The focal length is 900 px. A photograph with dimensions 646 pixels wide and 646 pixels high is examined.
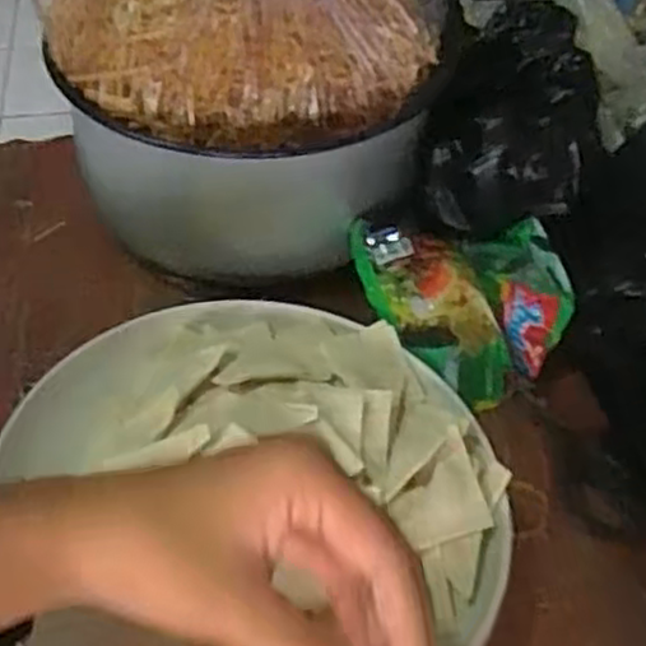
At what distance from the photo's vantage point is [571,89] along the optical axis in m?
0.49

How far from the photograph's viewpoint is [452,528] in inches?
15.61

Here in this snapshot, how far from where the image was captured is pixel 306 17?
43.9 cm

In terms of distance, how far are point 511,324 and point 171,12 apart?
0.24 metres

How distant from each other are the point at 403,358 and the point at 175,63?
18.4 cm

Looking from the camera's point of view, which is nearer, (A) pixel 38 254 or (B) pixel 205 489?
(B) pixel 205 489

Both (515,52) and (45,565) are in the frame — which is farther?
(515,52)

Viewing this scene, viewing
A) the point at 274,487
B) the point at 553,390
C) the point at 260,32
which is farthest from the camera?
the point at 553,390

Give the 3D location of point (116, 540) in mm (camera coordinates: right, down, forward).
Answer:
(-60, 62, 269)

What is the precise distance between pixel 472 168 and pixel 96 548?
0.929 ft

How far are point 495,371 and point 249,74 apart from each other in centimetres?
19.7

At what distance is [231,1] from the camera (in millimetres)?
421

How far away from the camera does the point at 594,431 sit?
1.606ft

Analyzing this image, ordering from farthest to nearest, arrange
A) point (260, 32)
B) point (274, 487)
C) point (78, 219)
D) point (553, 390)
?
point (78, 219) > point (553, 390) > point (260, 32) > point (274, 487)

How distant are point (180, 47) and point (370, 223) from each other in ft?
0.44

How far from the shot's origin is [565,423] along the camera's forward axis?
49.1cm

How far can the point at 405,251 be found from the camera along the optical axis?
18.51 inches

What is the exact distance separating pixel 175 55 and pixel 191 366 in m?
0.15

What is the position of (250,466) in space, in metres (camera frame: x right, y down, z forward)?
(-0.021, 0.041, 0.266)

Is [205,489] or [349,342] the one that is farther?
[349,342]

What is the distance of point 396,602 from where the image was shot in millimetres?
262

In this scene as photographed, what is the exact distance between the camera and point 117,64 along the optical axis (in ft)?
1.43

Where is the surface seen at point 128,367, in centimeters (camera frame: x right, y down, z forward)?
(-9.6, 2.1, 44.7)
